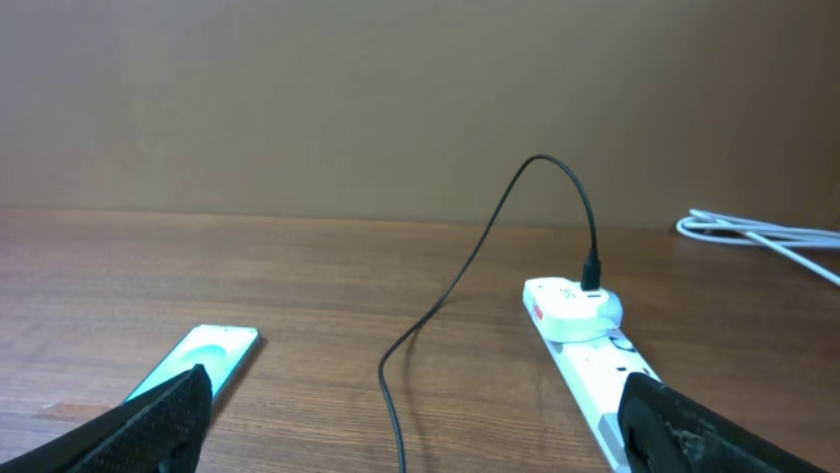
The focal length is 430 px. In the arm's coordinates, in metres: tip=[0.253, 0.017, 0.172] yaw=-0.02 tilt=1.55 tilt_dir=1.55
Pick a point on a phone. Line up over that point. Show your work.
Phone: pixel (217, 346)
Where the gripper would land: below the image
Offset right in the image ≈ -0.174 m
Offset up in the image ≈ 0.222 m
Image right, in the arm's axes = (cos(yaw), sin(yaw)) = (cos(-0.02), sin(-0.02)) = (1.000, -0.020)
Image up, in the arm's axes = (-sin(yaw), cos(yaw)) = (0.020, 1.000)
Move = offset right * image right + offset up * image up = -0.174 * (1.000, -0.020) + 0.222 * (0.020, 1.000) = (-0.170, 0.225) m
Target = tip + move = (0.253, 0.017) + (-0.170, 0.225) = (0.083, 0.242) m
Length of the move = sqrt((-0.170)^2 + 0.225^2) = 0.282 m
Lined up already (within 0.02 m)? 0.282 >= 0.02, so no
